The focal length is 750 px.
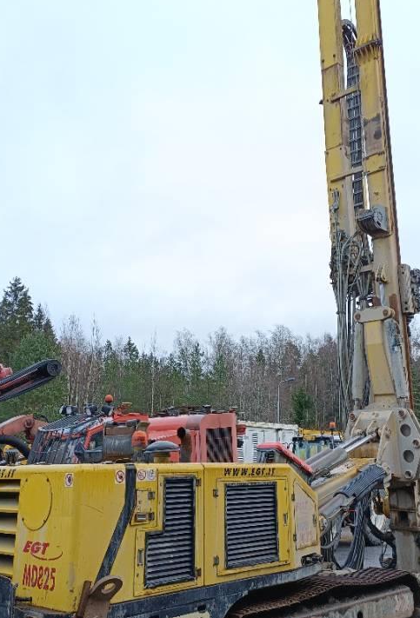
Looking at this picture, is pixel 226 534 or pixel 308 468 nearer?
pixel 226 534

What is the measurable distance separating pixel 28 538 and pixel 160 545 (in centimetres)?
85

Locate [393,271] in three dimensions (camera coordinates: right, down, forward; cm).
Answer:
(219, -45, 905)

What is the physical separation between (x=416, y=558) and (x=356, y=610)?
2.33 m

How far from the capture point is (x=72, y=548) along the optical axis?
4.49m

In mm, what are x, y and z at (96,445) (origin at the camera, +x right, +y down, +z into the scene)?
(-1097, 1321, 7311)

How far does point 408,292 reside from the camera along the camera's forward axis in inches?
356

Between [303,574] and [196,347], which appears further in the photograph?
[196,347]

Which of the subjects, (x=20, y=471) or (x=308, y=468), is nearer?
(x=20, y=471)

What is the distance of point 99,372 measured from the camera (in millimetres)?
48589

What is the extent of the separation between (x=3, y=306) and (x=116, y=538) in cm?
5143

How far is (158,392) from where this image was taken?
47.7 meters

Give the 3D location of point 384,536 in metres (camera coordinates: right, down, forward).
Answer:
(2.03, 2.65, 8.97)

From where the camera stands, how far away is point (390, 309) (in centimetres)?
885

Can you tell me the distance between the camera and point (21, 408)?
100ft

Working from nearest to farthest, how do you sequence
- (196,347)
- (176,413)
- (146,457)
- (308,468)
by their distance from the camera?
1. (146,457)
2. (308,468)
3. (176,413)
4. (196,347)

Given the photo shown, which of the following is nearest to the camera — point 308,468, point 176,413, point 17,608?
point 17,608

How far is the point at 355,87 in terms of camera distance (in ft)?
31.6

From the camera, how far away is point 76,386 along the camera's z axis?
44298 millimetres

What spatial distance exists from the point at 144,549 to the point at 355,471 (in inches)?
139

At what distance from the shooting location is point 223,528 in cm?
542

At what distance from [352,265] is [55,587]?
596 centimetres

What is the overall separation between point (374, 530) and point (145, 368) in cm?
4182
